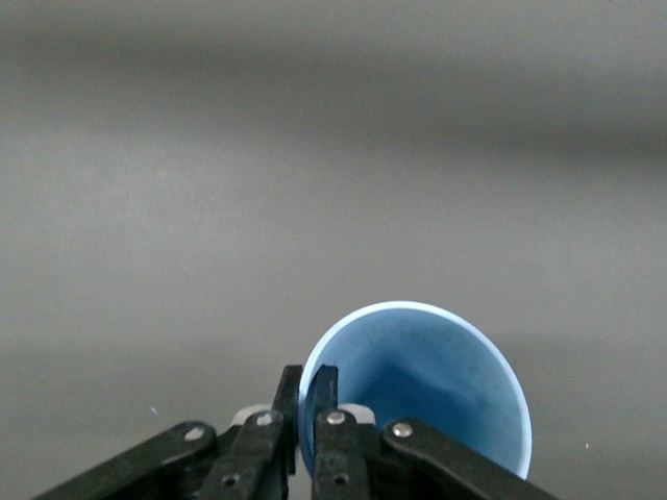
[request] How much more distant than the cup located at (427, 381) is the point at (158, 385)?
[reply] 20.9 centimeters
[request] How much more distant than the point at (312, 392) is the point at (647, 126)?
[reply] 27.5 centimeters
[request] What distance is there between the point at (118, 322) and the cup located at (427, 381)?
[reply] 33.3 centimeters
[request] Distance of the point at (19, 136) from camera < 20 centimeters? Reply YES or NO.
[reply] NO
